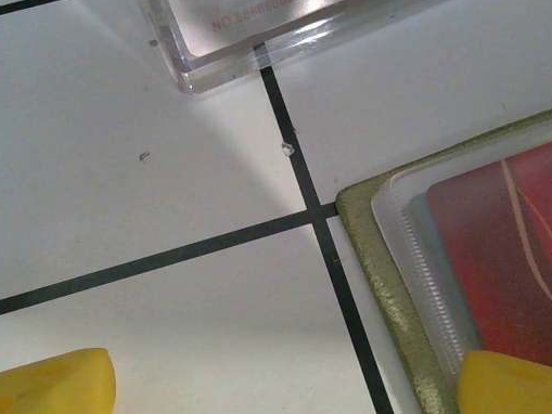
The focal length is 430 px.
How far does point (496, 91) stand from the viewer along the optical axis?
126mm

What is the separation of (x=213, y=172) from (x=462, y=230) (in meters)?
0.067

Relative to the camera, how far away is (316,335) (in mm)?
105

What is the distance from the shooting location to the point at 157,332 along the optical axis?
10.7cm

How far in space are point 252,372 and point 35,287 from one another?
6.1cm

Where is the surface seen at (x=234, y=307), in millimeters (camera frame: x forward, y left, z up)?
(108, 10, -25)

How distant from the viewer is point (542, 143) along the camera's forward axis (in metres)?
0.113

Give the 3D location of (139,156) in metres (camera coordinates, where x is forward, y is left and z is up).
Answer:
(0.124, 0.039, 0.014)

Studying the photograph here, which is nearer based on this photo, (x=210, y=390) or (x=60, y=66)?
(x=210, y=390)

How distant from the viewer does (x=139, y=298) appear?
11.0 cm

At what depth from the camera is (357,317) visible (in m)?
0.106

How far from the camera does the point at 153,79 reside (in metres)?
0.132

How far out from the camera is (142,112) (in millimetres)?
129

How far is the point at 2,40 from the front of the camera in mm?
140

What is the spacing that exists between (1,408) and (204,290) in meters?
0.049

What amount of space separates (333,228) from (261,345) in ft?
0.115

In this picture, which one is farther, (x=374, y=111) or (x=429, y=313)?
(x=374, y=111)

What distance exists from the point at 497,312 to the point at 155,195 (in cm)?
9.1

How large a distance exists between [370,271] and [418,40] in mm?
76

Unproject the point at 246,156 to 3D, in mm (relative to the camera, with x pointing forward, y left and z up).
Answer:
(122, 8, 14)
